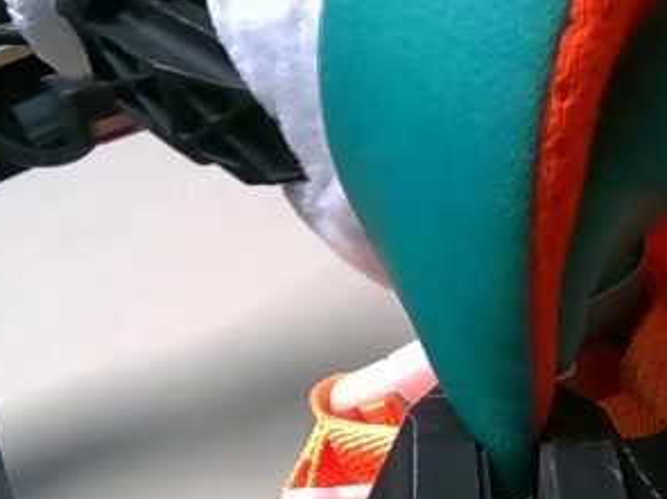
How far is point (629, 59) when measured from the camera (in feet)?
0.29

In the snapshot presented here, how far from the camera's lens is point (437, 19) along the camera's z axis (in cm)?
9.2

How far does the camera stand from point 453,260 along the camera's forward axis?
0.10 meters

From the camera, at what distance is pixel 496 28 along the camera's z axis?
0.09m

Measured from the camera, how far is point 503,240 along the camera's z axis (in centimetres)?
9.2

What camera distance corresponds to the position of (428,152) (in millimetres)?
95

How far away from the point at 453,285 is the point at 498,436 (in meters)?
0.02

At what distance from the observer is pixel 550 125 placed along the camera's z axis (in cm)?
8.6

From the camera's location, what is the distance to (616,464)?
95 mm

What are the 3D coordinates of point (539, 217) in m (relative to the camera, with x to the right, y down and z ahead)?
(0.021, -0.003, 0.090)

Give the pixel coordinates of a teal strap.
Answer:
(462, 159)

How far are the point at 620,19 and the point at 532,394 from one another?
4.1 cm

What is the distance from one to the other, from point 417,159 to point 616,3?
0.03 metres

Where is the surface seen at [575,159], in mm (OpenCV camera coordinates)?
(24, -9, 87)

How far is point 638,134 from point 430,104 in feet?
0.07
